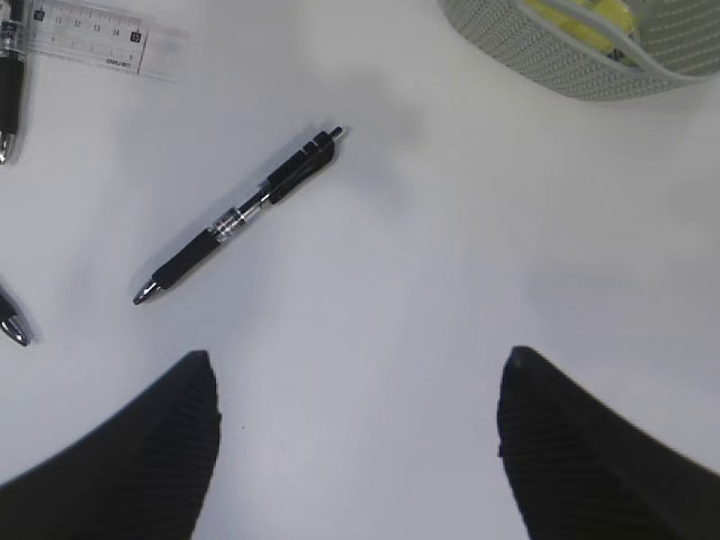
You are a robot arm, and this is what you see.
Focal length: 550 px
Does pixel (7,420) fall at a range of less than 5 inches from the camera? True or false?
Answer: False.
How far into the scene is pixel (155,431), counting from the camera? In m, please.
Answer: Around 0.085 meters.
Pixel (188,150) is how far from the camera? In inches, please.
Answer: Around 12.1 inches.
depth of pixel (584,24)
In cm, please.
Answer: Around 24.6 centimeters.
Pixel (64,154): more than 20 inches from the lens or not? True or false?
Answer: False.
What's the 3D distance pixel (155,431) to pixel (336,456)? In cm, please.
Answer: Around 25.1 centimeters.
